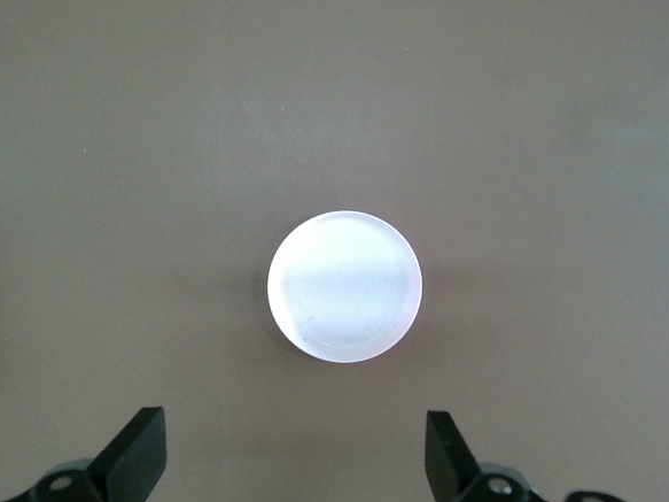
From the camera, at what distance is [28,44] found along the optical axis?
1.662 ft

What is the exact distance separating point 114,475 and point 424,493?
22.01 inches

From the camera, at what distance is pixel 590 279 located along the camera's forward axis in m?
0.551

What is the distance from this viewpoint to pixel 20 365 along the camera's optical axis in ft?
1.791

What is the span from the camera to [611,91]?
52.7 centimetres

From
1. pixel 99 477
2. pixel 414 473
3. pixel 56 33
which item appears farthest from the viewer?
pixel 414 473

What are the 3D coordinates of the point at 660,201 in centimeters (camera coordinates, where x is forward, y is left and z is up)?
(54.3, -39.7, 6.0)

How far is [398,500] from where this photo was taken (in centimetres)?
57.6

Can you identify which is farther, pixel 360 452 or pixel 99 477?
pixel 360 452

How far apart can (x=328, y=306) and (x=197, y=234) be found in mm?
180

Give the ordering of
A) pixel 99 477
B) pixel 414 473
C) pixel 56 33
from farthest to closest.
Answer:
pixel 414 473
pixel 56 33
pixel 99 477

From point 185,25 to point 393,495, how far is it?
0.634 meters

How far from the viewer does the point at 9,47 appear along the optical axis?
1.662 feet

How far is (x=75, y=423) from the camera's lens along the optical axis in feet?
1.822

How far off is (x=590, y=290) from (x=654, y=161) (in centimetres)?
17.1

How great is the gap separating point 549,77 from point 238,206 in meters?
0.397

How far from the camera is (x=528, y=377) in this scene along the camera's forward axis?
56.2 centimetres

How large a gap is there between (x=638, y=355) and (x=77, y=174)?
730 millimetres

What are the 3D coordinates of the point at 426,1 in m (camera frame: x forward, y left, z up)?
(0.512, -0.105, 0.286)

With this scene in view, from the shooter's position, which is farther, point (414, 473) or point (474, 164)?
point (414, 473)

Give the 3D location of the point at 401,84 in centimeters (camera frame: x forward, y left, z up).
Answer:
(52.1, -7.7, 19.4)

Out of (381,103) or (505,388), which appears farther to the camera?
(505,388)

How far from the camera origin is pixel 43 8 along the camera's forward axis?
0.503 metres
